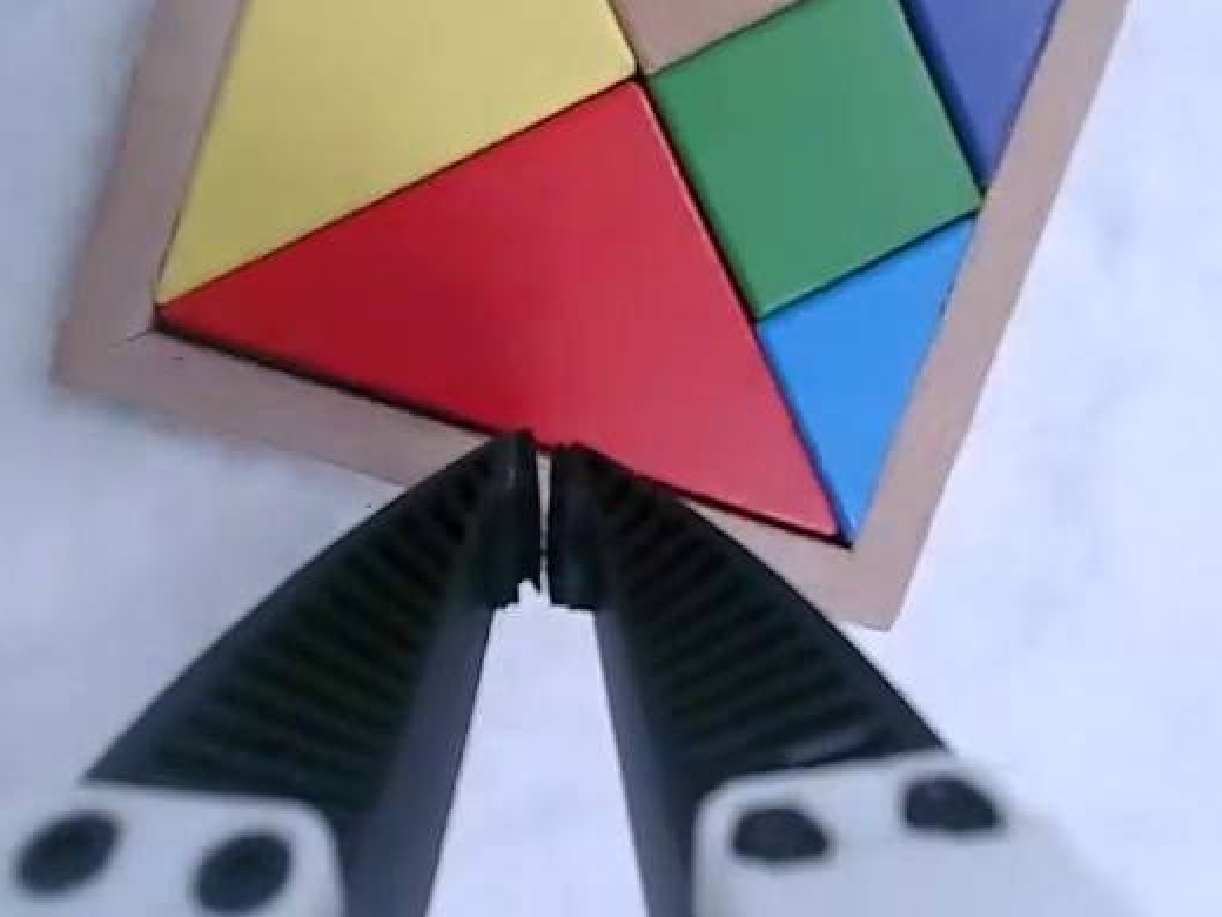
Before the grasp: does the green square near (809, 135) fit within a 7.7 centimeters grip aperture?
Yep.
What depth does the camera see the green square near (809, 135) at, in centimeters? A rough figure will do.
I'd estimate 15 centimeters.
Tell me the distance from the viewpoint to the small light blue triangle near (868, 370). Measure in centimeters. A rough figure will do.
I'd say 15 centimeters.
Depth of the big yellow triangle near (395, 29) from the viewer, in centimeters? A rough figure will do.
Approximately 15 centimeters.
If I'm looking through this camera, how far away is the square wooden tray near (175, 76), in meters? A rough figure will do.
The depth is 0.14 meters.
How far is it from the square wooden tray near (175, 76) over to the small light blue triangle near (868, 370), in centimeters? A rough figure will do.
Best guess: 10 centimeters.
